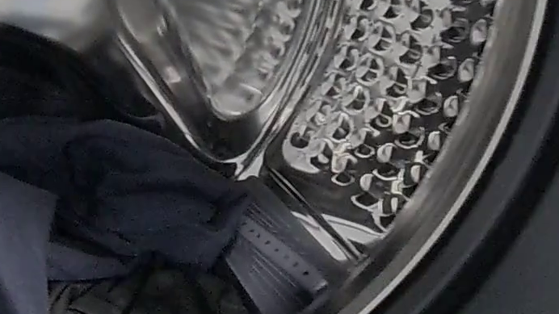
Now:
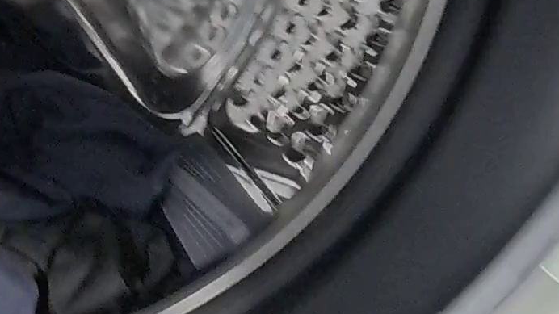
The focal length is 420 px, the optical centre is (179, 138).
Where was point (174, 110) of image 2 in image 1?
[232, 155]
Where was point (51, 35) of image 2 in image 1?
[105, 81]
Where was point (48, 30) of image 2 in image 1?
[102, 76]
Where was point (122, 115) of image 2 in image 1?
[186, 164]
